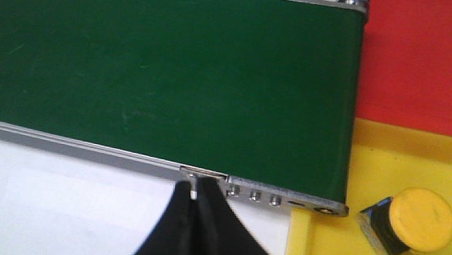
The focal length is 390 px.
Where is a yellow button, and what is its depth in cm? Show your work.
Position in the image: (421, 213)
Edge pixels: (420, 188), (420, 251)
Size in pixels = 251 - 188 = 63 px
Real size ≈ 3.7 cm
Depth = focal length * real size / size in pixels = 390 * 3.7 / 63 = 22.9 cm
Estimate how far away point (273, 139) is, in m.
0.275
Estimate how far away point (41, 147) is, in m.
0.357
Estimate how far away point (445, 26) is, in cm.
37.6
